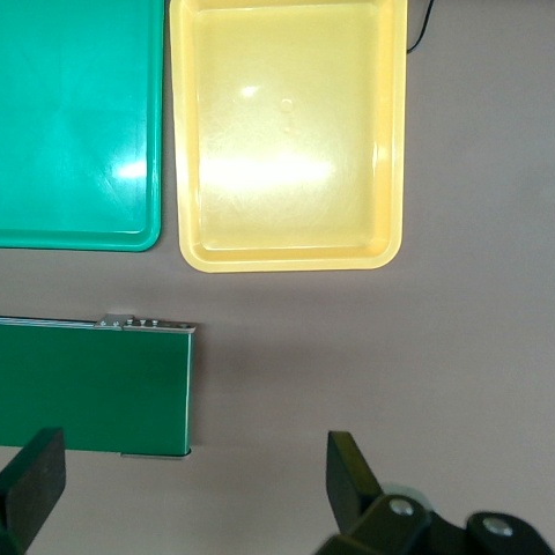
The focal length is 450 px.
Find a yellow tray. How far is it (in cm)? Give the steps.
Pixel: (289, 86)
Edges: (176, 135), (402, 135)
Size in pixels = 402 − 176 = 226 px
Actual size ≈ 26.3 cm
Distance from the camera = focal length × actual size ÷ size in pixels = 450 × 26.3 ÷ 226 = 52.4 cm
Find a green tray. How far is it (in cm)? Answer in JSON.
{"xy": [56, 80], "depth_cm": 53.9}
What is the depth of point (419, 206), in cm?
55.0
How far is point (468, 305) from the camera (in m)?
0.565
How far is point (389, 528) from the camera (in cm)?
9.7
